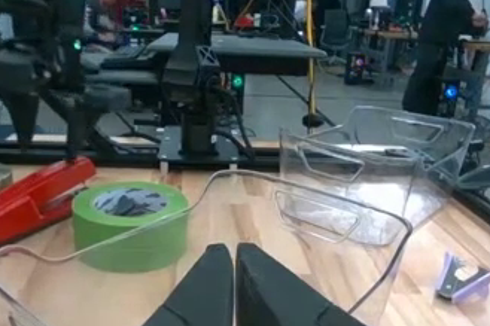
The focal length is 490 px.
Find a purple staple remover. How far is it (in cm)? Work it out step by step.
Location: (456, 289)
Edges: (440, 273), (487, 293)
Size in the image = sqrt((487 - 440)^2 + (293 - 273)^2) = 51 px
Real size ≈ 4.8 cm
Distance from the camera = focal length * real size / size in the image = 490 * 4.8 / 51 = 46.1 cm
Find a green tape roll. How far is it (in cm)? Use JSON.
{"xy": [115, 207], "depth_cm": 50.2}
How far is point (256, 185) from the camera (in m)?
0.71
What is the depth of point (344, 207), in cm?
58.1
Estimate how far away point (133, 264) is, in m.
0.47
